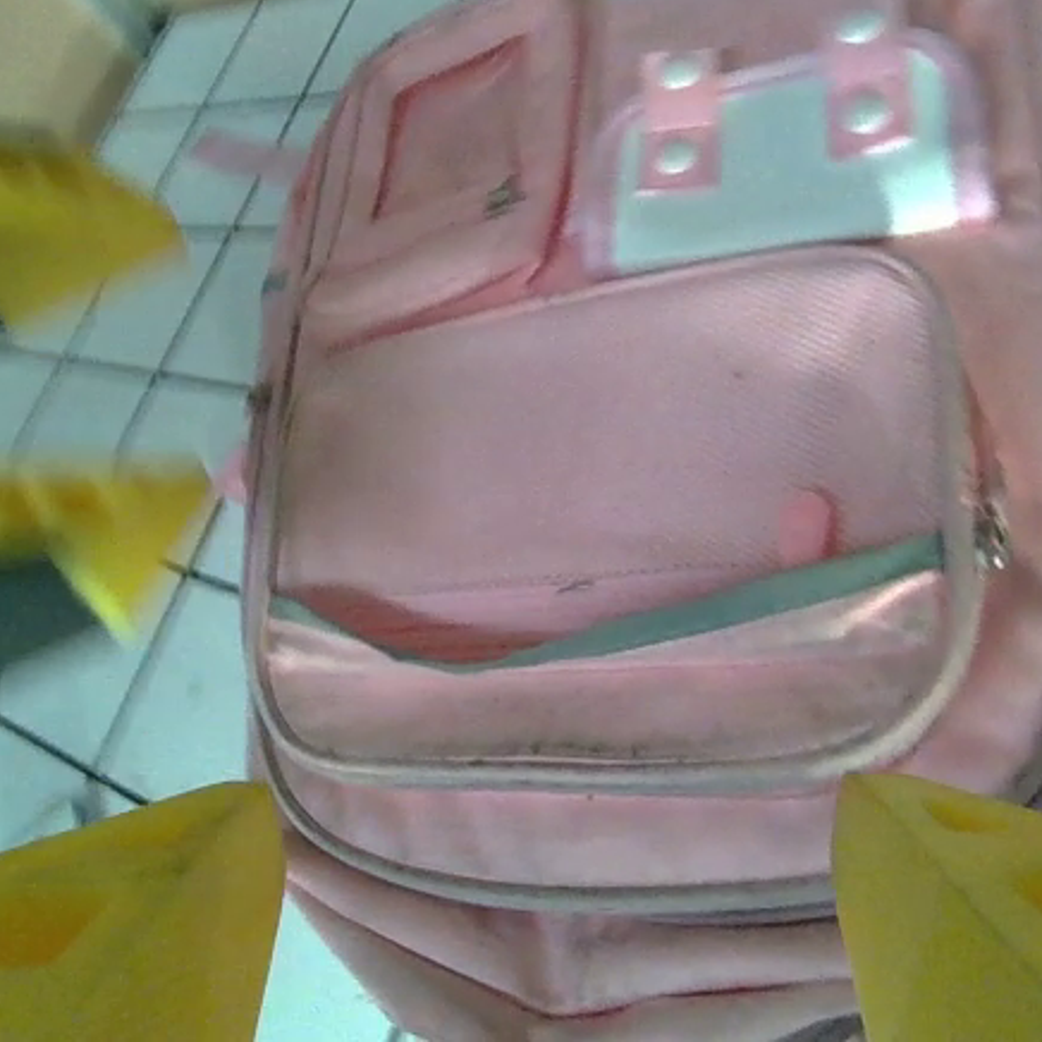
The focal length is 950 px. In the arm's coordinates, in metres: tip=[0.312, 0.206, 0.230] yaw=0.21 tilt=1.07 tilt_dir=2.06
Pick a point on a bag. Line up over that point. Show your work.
Bag: pixel (627, 517)
Where the gripper would land: (828, 932)
Error right in the image ≈ -0.038 m
Error up in the image ≈ 0.105 m
Image right, in the arm's axes = (cos(yaw), sin(yaw)) = (cos(0.21), sin(0.21)) = (0.978, 0.208)
Image up, in the arm's axes = (-sin(yaw), cos(yaw)) = (-0.208, 0.978)
Move = error right · image right + error up · image up = -0.038 · (0.978, 0.208) + 0.105 · (-0.208, 0.978) = (-0.059, 0.095) m
Target = tip + move = (0.312, 0.206) + (-0.059, 0.095) = (0.253, 0.301) m
Distance to move = √((-0.059)² + 0.095²) = 0.112 m
Lined up before moving (within 0.02 m)? 0.112 ≥ 0.02, so no
